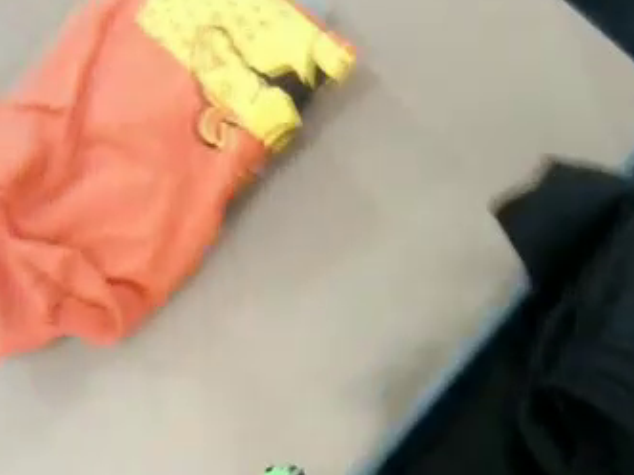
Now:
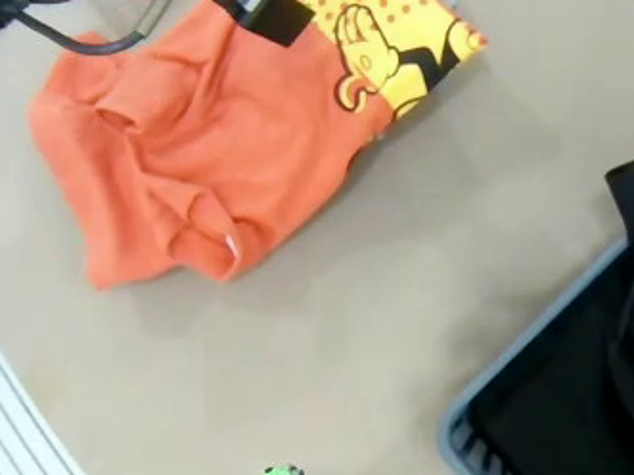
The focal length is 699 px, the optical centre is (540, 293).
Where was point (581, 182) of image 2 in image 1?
[487, 203]
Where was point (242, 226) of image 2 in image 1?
[117, 287]
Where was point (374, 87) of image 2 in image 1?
[235, 117]
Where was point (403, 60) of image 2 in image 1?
[265, 83]
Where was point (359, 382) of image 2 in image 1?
[261, 446]
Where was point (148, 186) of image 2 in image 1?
[18, 251]
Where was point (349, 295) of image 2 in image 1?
[241, 352]
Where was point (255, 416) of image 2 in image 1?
out of view
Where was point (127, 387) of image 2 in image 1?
[29, 464]
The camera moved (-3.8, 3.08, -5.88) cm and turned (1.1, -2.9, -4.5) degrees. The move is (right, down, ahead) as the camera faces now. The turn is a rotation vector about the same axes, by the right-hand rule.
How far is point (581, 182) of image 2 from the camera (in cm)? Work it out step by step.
Same point in image 1: (487, 203)
Lens distortion: small
With the camera's turn undone = (487, 203) rotated by (-1.1, 2.9, 4.5) degrees = (529, 214)
Parallax in x = 529 - 581 = -52 px
Pixels from centre = 529 - 540 = -11 px
Depth = (focal length * move right - pixels from centre * move ahead) / parallax = (699 * (-3.8) - (-11) * (-5.88)) / (-52) = (-2656.2 - 64.68) / (-52) = -2720.88 / (-52) = 52.3 cm
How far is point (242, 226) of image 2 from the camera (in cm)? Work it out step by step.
Same point in image 1: (117, 287)
Lens distortion: too large to triangulate
Estimated depth ~ 45.0 cm
